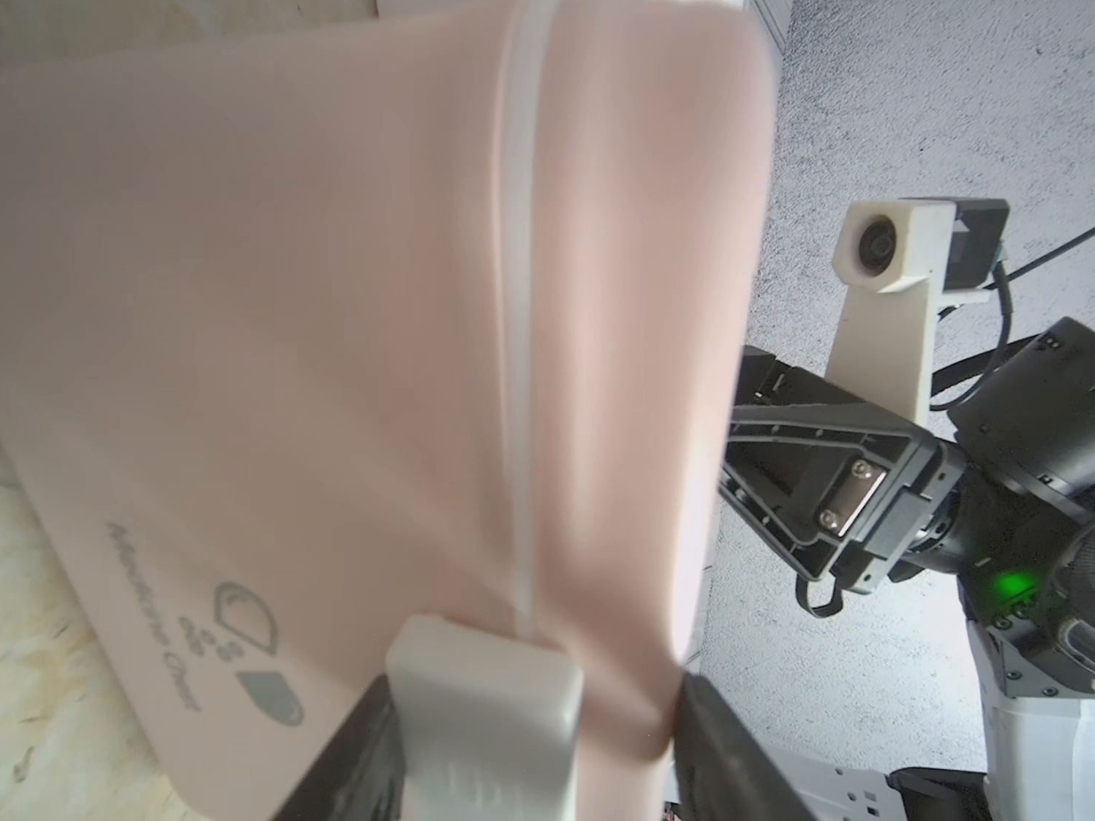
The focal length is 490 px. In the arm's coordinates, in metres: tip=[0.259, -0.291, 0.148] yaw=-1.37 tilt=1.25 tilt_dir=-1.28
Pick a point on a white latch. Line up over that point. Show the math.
White latch: at (491, 702)
Spot straight below the gripper: (144, 567)
Gap right in the picture ≈ -0.014 m (measured parallel to the ground, though from here the point appears right of the landing spot)
Gap up in the picture ≈ 0.012 m (measured parallel to the ground, though from here the point appears below the landing spot)
Picture right, in the arm's axes = (cos(yaw), sin(yaw)) = (cos(-1.37), sin(-1.37)) = (0.199, -0.980)
Picture up, in the arm's axes = (-sin(yaw), cos(yaw)) = (0.980, 0.199)
Move = gap right · picture right + gap up · picture up = -0.014 · (0.199, -0.980) + 0.012 · (0.980, 0.199) = (0.009, 0.016) m
Goal = tip + move = (0.259, -0.291) + (0.009, 0.016) = (0.268, -0.275) m
Length of the move = √(0.009² + 0.016²) = 0.018 m
Lined up before the move (within 0.02 m)? 0.018 < 0.02, so yes
